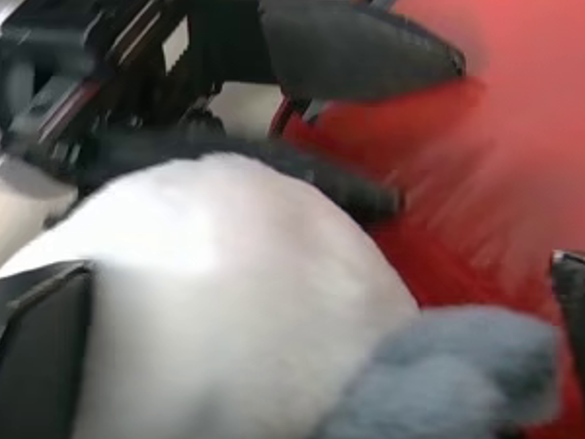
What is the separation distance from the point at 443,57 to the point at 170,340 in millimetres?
111

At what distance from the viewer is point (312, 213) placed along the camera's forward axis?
0.118 m

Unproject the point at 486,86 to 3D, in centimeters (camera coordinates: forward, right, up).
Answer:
(17.8, 4.4, 3.0)

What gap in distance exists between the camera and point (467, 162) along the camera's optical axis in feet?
0.565

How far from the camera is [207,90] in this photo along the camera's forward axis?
0.209 m

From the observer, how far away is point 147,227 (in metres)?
0.103

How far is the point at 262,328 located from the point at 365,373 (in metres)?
0.015

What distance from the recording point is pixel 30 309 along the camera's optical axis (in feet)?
0.261

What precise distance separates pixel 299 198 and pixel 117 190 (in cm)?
2.8

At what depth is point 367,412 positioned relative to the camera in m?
0.101

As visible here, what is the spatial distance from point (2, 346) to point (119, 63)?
116mm

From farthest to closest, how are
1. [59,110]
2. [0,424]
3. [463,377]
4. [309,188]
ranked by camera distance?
[59,110], [309,188], [463,377], [0,424]

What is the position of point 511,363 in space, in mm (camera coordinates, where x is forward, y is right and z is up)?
(92, 25, -17)

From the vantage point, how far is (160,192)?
4.21 inches

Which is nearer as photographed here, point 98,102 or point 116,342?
point 116,342

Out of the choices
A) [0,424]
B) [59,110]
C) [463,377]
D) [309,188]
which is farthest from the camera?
[59,110]

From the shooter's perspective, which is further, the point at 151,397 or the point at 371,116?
the point at 371,116

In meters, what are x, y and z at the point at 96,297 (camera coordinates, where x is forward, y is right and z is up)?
(0.099, -0.026, -0.010)

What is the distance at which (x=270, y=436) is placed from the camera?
98 mm

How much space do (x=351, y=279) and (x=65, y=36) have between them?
9.4cm

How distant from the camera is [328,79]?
19.5 cm

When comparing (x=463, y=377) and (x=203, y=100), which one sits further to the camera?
(x=203, y=100)
